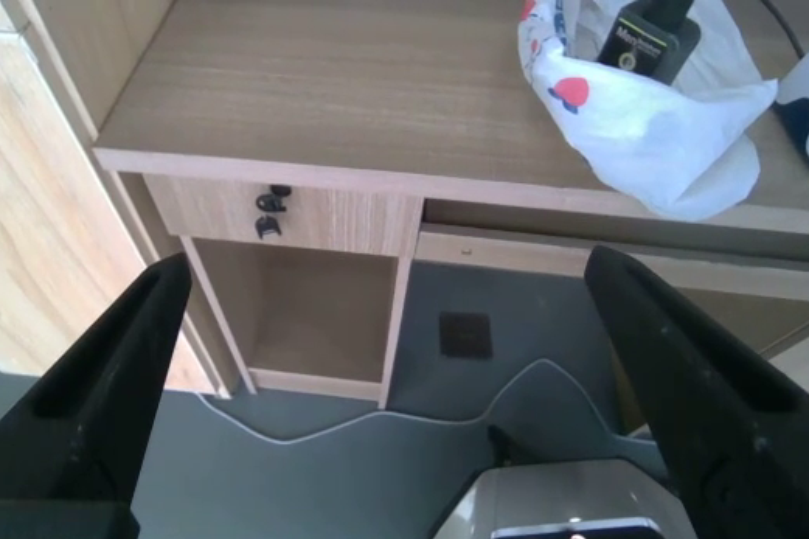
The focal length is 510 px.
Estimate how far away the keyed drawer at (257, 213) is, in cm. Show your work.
Physical size ≈ 28.4 cm
Opposite edges: (158, 205), (416, 227)
Size in pixels = √((416 − 158)² + (227 − 205)²) = 259 px
Depth = focal length × physical size / size in pixels = 510 × 28.4 / 259 = 55.9 cm
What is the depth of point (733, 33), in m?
0.52
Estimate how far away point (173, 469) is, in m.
1.01
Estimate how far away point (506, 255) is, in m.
0.57
